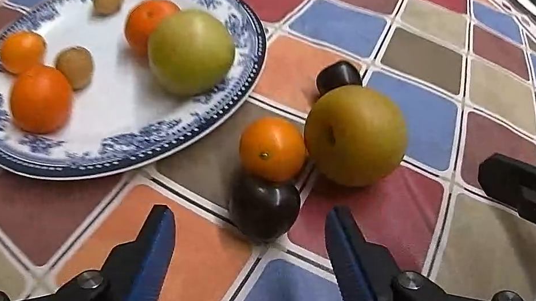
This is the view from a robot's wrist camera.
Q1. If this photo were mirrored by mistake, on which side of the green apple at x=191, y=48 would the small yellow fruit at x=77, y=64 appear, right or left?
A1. right

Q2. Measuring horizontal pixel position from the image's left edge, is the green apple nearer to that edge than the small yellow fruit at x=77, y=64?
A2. no

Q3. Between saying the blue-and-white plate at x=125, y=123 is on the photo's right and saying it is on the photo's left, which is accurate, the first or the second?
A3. the second

